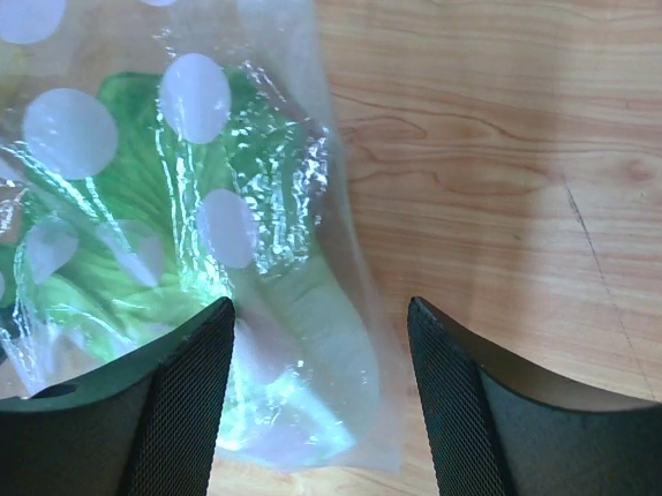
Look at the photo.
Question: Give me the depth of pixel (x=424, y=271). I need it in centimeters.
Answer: approx. 20.3cm

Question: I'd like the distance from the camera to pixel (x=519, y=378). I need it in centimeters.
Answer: approx. 8.1cm

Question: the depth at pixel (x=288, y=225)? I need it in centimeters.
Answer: approx. 16.3cm

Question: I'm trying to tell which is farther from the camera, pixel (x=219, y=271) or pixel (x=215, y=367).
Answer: pixel (x=219, y=271)

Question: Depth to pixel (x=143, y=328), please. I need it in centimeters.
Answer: approx. 16.8cm

